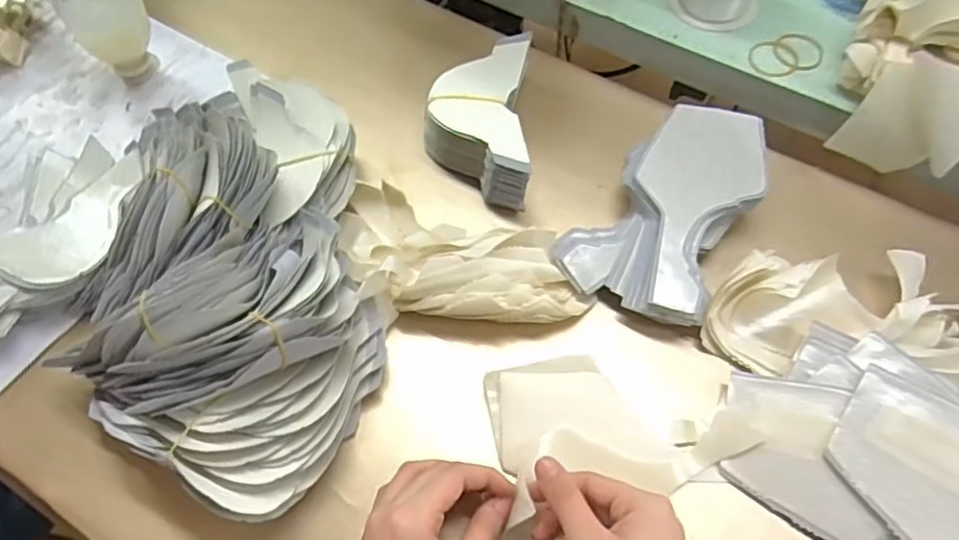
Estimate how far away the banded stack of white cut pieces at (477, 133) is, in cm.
55.2
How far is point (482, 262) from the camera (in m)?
0.458
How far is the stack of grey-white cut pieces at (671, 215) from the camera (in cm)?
50.6
